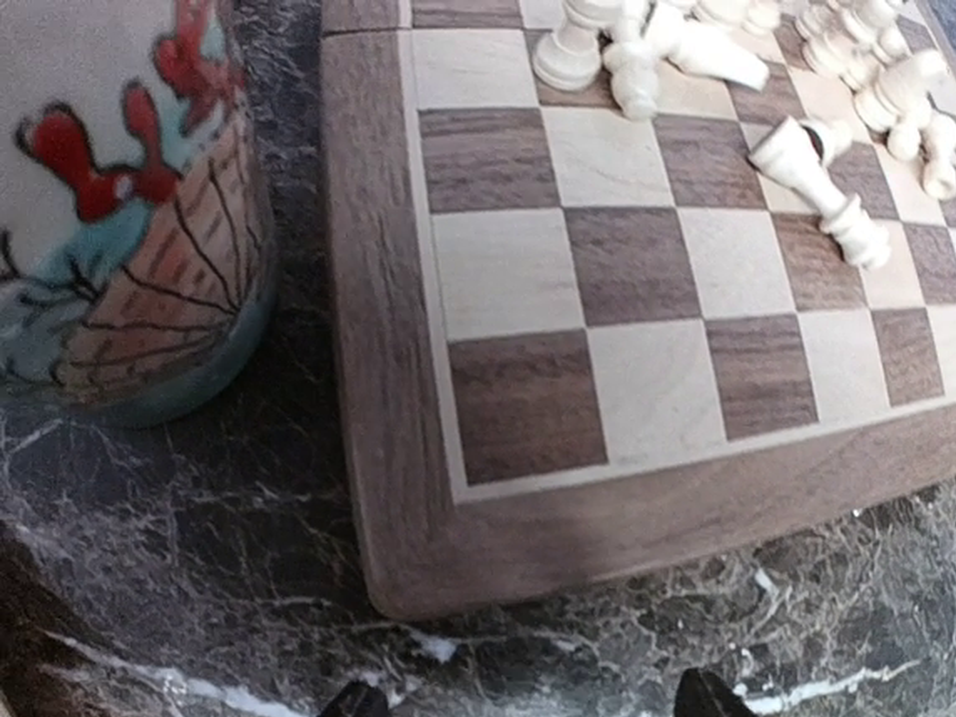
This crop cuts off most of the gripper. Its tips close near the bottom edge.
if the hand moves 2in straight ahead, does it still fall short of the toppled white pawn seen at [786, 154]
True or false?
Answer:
True
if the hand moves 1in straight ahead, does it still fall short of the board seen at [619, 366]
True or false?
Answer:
True
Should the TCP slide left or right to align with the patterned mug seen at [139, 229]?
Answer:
left
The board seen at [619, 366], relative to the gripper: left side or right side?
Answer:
right
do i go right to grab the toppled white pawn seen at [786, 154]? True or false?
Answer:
True
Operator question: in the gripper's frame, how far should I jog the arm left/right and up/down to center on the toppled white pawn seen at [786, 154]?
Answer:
Right: 2.7in / up: 3.7in
